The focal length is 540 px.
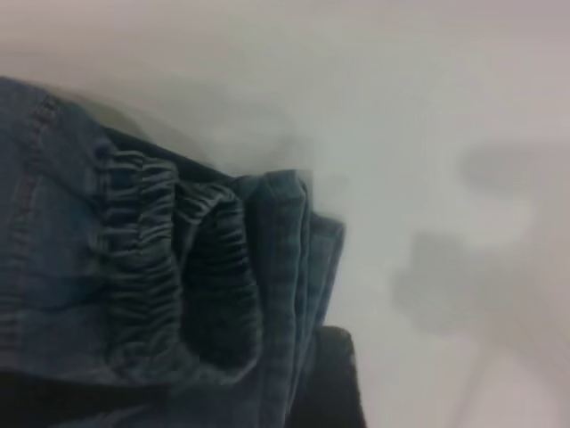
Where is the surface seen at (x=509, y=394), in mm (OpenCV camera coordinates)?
(136, 104, 325)

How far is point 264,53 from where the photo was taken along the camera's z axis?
0.36 meters

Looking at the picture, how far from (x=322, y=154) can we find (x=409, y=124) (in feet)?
0.19

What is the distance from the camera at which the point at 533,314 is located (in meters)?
0.32

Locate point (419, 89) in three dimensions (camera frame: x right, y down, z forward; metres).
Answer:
(0.086, -0.080, 0.337)

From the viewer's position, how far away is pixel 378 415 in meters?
0.34

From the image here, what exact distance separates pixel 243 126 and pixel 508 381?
22.8 cm

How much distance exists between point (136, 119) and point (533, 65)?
253 mm

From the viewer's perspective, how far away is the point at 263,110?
1.170ft

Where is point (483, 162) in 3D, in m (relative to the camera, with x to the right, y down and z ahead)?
(0.122, -0.034, 0.329)

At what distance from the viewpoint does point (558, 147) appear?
320mm

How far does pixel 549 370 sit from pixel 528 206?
3.84 inches

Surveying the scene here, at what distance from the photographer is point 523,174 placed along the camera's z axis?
0.32m

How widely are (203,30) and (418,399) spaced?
0.28 m

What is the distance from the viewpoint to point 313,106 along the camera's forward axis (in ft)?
1.15

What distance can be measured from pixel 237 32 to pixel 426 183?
0.16m

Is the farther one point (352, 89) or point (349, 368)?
point (352, 89)

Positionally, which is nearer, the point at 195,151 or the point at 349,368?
the point at 349,368

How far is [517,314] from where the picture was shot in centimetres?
32.6

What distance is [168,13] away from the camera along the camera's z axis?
0.37 m

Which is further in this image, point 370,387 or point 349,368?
point 370,387
